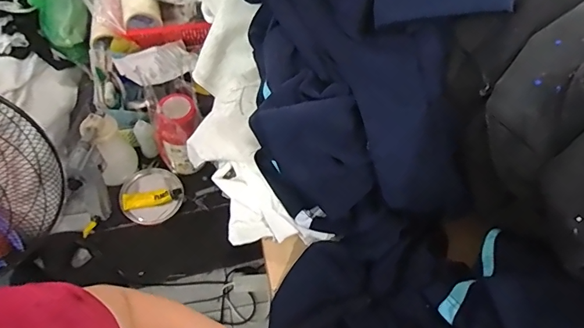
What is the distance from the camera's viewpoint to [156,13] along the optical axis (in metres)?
1.10

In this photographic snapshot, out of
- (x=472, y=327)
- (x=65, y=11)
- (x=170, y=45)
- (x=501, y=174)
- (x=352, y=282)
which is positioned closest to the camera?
(x=501, y=174)

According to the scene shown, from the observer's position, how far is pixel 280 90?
1.856ft

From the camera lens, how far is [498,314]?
464mm

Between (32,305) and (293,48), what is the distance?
0.43m

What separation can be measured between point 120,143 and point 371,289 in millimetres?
684

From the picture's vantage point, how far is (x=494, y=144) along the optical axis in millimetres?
434

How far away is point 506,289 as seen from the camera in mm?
474

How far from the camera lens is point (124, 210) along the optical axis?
986 mm

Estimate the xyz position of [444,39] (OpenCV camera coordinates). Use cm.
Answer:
(17.8, -14.5, 50.7)

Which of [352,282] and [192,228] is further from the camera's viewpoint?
[192,228]

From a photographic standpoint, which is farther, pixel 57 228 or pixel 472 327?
pixel 57 228

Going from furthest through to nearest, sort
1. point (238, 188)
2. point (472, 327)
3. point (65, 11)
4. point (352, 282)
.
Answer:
point (65, 11)
point (238, 188)
point (352, 282)
point (472, 327)

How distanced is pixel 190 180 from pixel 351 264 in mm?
585

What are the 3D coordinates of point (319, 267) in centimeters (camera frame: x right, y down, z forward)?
(3.6, 13.6, 56.9)

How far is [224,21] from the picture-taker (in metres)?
0.75

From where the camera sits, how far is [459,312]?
48.9 cm

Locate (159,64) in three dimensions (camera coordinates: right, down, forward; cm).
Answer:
(-32.3, -24.1, 105.2)

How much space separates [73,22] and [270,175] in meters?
1.04

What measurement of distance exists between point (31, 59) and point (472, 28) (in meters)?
1.27

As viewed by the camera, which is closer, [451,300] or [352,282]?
[451,300]

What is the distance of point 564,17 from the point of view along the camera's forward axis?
18.05 inches

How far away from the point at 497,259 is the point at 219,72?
56.4 centimetres
